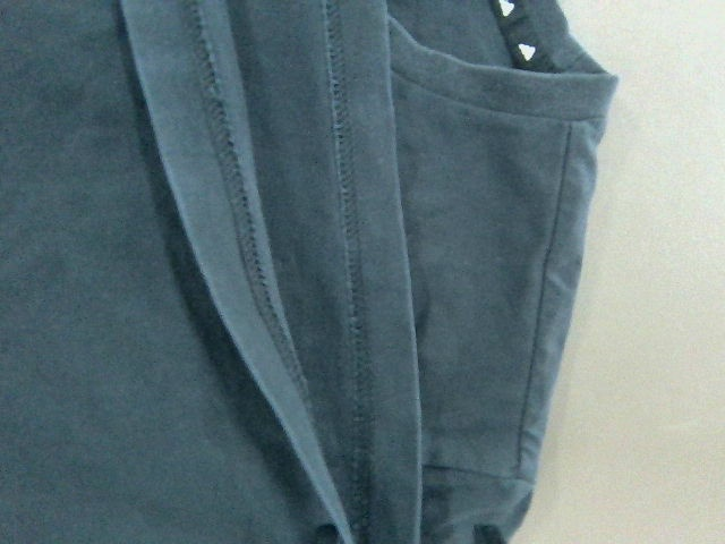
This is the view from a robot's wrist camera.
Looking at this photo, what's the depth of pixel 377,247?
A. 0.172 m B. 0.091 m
A. 0.172 m
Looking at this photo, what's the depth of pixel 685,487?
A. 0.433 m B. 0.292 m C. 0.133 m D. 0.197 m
D. 0.197 m
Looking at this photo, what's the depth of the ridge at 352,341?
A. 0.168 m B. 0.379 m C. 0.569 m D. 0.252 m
A. 0.168 m
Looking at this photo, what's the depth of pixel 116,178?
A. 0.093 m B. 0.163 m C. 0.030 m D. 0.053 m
B. 0.163 m
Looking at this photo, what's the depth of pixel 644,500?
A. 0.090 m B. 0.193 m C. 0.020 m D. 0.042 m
B. 0.193 m
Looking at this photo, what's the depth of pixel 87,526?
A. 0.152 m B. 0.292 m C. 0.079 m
A. 0.152 m
